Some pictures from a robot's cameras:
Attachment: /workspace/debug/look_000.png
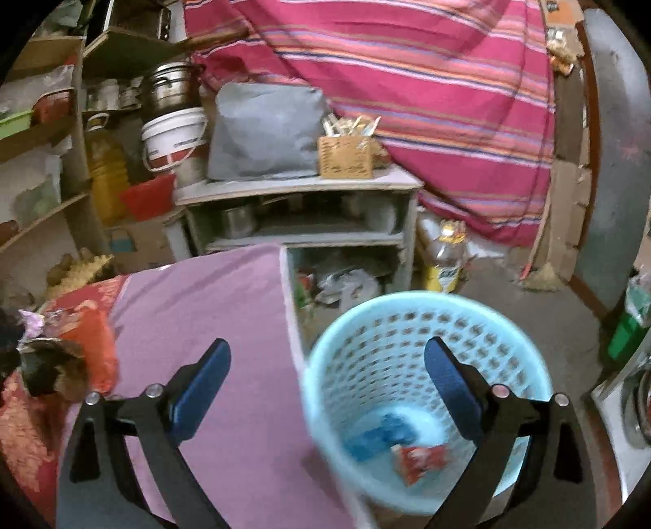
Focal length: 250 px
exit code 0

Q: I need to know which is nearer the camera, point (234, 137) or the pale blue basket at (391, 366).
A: The pale blue basket at (391, 366)
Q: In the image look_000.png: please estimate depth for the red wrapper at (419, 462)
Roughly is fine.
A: 26 cm
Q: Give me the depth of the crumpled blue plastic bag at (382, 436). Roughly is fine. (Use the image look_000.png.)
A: 32 cm
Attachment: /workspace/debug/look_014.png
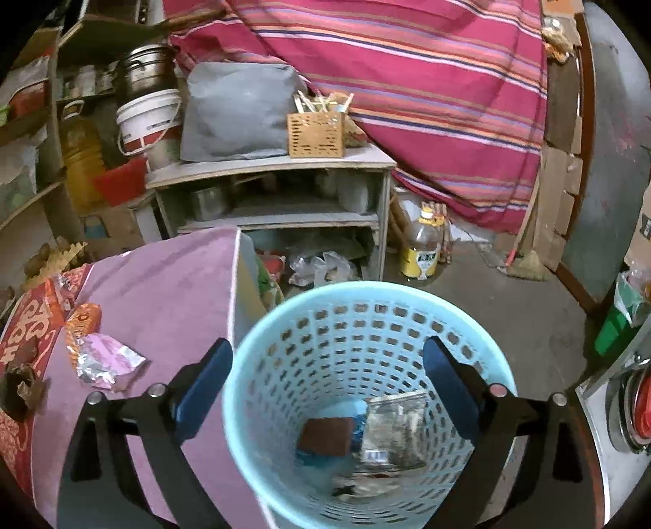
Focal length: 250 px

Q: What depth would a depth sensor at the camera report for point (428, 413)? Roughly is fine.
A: 27 cm
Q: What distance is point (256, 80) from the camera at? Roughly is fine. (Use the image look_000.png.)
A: 80 cm
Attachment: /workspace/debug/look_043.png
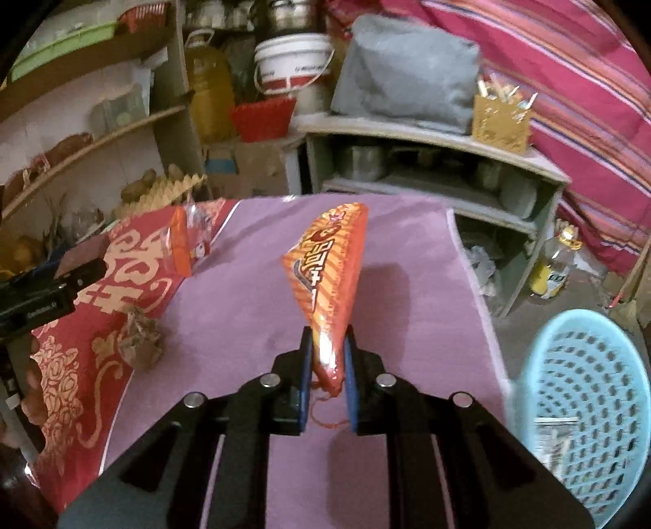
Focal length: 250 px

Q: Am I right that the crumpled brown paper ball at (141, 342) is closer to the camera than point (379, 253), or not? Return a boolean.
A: True
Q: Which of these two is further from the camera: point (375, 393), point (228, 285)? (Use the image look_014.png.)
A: Point (375, 393)
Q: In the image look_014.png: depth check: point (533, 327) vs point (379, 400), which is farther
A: Point (533, 327)
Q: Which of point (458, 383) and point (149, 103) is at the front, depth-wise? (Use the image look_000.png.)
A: Point (458, 383)
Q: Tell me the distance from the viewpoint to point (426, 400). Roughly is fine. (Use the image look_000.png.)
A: 35 cm
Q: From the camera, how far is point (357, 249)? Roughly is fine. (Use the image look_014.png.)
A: 101 cm
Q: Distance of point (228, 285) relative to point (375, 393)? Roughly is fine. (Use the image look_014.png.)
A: 28 cm
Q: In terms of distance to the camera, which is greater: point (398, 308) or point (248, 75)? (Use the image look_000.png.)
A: Point (248, 75)
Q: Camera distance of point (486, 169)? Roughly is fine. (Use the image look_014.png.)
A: 95 cm
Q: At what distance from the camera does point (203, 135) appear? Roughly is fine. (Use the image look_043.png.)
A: 71 cm
